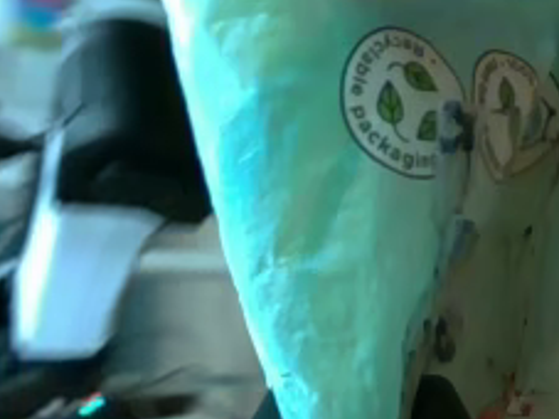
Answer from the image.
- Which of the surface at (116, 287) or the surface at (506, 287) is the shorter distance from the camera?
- The surface at (506, 287) is nearer.
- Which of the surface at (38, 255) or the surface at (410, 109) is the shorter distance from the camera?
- The surface at (410, 109) is nearer.
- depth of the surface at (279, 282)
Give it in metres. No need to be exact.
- It's about 0.08 metres away.
